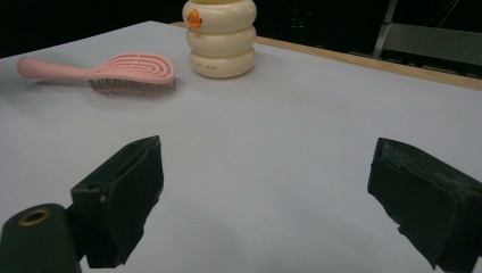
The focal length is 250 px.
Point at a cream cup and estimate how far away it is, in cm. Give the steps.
Pixel: (221, 38)
Opposite edges: (187, 39), (255, 39)
Apparent size = 255 - 187 = 68 px
Real size ≈ 9.6 cm
Distance = focal length × real size / apparent size = 250 × 9.6 / 68 = 35.3 cm
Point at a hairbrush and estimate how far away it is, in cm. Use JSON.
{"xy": [107, 71], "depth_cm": 32.5}
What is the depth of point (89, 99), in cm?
32.7
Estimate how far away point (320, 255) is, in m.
0.16
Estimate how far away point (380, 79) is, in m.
0.35
